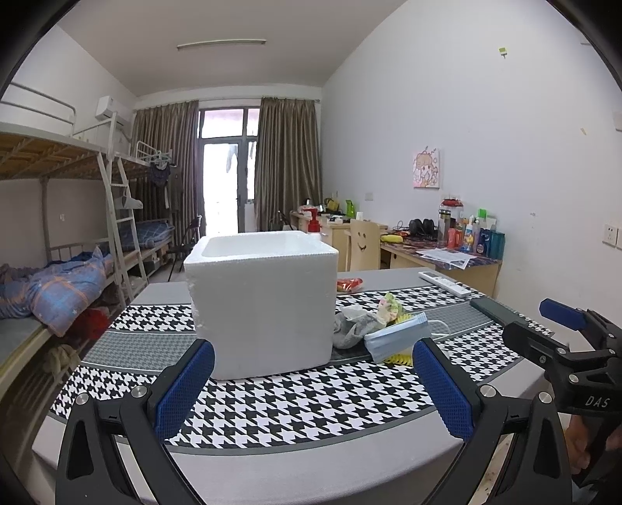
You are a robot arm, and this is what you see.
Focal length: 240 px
Between point (510, 338) and point (360, 130), the object deeper in the scene is point (360, 130).
Looking through the camera, point (159, 263) is about 2.90 metres away.
The image puts point (397, 286) at a depth of 0.63 metres.
Looking through the camera, point (336, 87) is about 2.88 metres away.
From the lens, point (211, 119) is about 3.29 metres away.
The camera sees point (140, 100) at a depth of 2.57 metres.
